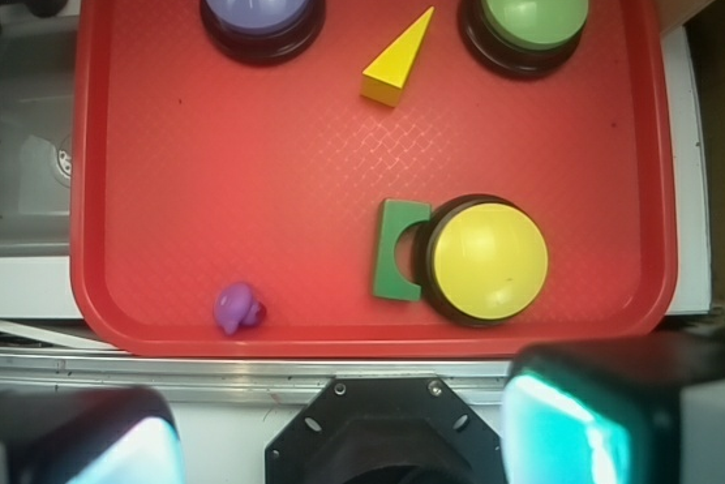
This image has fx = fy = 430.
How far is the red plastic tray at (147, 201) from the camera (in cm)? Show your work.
Real size ≈ 41.0 cm
Edge pixels: (73, 148), (670, 148)
Size in the image = 670 - 73 = 597 px
Depth = focal length × real size / size in the image = 430 × 41.0 / 597 = 29.5 cm
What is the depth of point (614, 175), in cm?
29.4
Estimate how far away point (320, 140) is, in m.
0.295
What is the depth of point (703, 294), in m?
0.292
